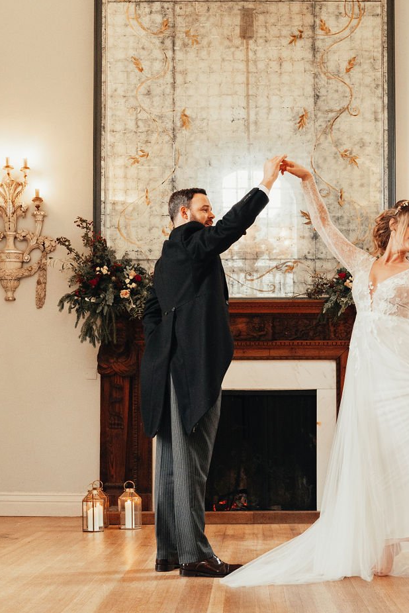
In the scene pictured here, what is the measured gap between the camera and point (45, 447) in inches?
265

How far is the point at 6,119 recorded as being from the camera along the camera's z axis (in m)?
6.80

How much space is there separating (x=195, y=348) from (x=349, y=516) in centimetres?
102

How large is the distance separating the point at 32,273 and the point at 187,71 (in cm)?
182

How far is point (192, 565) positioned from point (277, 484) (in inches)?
90.9

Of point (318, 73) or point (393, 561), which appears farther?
point (318, 73)

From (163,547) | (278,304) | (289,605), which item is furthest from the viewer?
(278,304)

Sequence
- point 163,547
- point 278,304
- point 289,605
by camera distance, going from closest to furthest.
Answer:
point 289,605, point 163,547, point 278,304

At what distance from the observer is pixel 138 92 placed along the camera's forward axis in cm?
675

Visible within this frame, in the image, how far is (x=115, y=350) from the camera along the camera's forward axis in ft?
21.4

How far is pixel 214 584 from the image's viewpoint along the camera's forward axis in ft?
13.6

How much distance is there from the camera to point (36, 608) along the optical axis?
3.76 m

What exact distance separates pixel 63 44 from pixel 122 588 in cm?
414

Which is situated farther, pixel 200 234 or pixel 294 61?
pixel 294 61

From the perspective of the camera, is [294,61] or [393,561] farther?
[294,61]

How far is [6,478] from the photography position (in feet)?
22.1

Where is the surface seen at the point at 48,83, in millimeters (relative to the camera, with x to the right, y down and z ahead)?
(-1124, -1611, 6796)

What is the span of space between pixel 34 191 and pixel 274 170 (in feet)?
9.48

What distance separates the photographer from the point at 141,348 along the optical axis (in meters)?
6.50

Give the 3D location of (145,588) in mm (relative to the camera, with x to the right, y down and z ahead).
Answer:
(-247, 1198, 4125)

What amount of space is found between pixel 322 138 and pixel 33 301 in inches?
93.0

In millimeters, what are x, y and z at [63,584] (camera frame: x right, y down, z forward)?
(-611, 1211, 4238)

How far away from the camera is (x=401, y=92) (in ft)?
22.0
